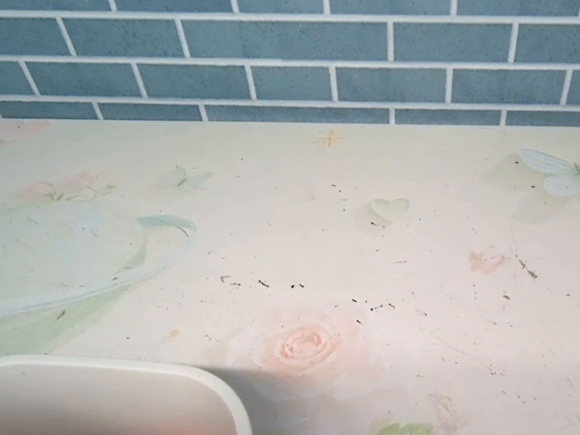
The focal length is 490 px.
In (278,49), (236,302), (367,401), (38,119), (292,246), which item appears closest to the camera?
(367,401)

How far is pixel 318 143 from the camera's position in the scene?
540mm

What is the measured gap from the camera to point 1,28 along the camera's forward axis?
2.092ft

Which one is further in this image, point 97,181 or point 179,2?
point 179,2

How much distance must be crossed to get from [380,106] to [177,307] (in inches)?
12.87

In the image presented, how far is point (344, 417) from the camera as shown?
0.271 meters

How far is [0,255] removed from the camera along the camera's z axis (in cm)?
45.0

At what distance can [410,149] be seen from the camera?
0.507m

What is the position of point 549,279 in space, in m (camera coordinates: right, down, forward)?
(0.192, 0.041, 0.332)

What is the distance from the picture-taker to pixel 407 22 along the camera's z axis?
0.522m

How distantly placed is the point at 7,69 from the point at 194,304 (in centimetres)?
42.7

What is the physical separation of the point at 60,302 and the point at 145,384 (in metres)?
0.173

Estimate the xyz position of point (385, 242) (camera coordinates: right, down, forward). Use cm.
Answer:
(7.9, 1.9, 39.3)

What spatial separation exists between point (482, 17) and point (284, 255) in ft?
1.013

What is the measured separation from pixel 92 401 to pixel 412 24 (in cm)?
43.6

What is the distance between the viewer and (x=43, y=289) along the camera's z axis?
408 mm

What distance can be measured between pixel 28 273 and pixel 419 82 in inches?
15.87

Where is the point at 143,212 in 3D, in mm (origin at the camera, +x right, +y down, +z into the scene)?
(-121, 1, 474)

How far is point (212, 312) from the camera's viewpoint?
35.9 centimetres

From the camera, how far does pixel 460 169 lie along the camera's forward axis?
1.530 ft

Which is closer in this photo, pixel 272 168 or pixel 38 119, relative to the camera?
pixel 272 168

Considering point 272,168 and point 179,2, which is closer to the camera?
point 272,168

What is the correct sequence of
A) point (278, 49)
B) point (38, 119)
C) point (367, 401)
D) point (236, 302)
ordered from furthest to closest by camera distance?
point (38, 119), point (278, 49), point (236, 302), point (367, 401)
